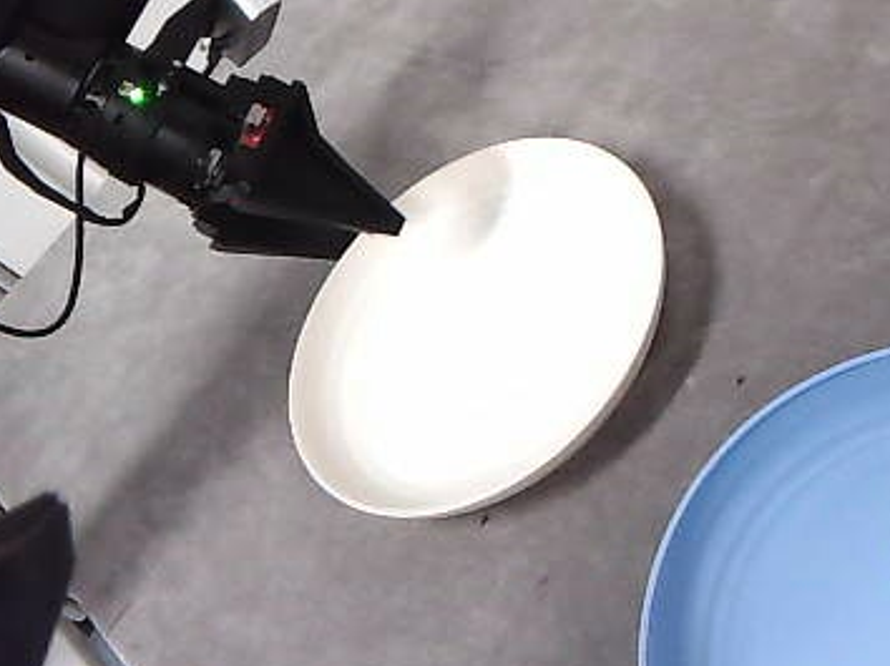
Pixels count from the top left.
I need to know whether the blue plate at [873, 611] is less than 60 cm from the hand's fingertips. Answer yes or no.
Yes.
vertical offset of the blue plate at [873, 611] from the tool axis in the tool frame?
16.5 cm down.
